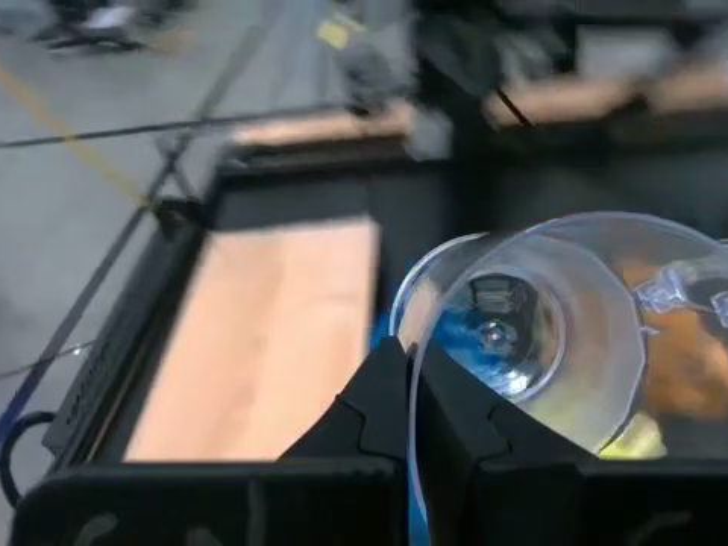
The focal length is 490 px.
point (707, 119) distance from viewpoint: 59.1 cm.
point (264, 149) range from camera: 76.4 cm.
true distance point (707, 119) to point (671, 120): 3.9 cm.
